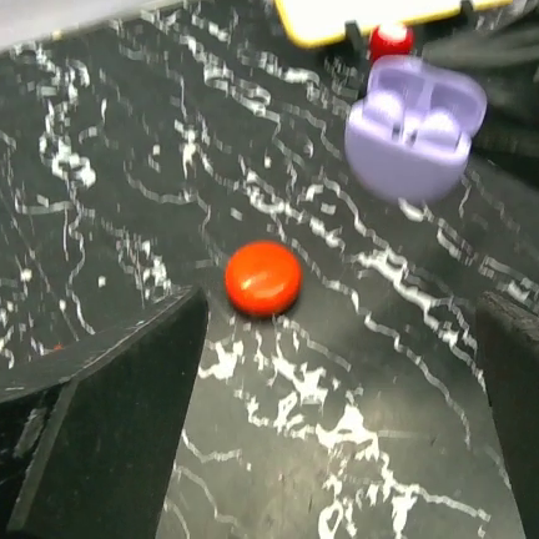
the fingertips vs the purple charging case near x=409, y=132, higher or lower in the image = lower
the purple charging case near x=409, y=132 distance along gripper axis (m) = 0.068
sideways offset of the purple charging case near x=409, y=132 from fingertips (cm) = right 2.6
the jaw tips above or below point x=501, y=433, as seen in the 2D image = above
